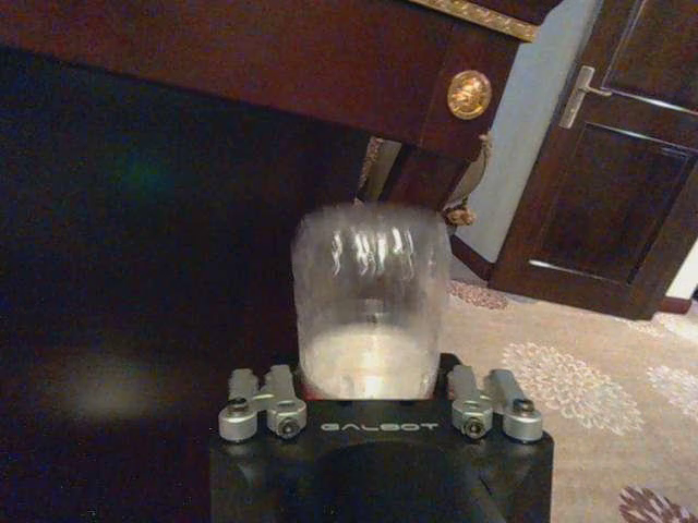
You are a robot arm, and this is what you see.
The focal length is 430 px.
Input: How far does the surface at (x=579, y=235) lie from the point of view of this shot? I need it in meters.
Output: 1.89 m.
Input: Which has the lower depth value, the surface at (x=472, y=240) or the surface at (x=625, y=126)?
Output: The surface at (x=625, y=126).
Input: please estimate depth for the surface at (x=424, y=31)
I need it in meters.
Output: 0.36 m.
Input: Which is farther from the spot the photo was taken from, the surface at (x=542, y=50) or the surface at (x=419, y=98)?
Output: The surface at (x=542, y=50).
Input: Estimate the camera's range to the surface at (x=480, y=264). I need it in meters.
Output: 2.08 m.
Input: Kindly provide the distance between the surface at (x=472, y=240) and the surface at (x=579, y=235). I need it in meters.
Output: 0.49 m.
Input: need distance the surface at (x=424, y=31) to the surface at (x=625, y=126)
I need it in meters.
Output: 1.75 m.
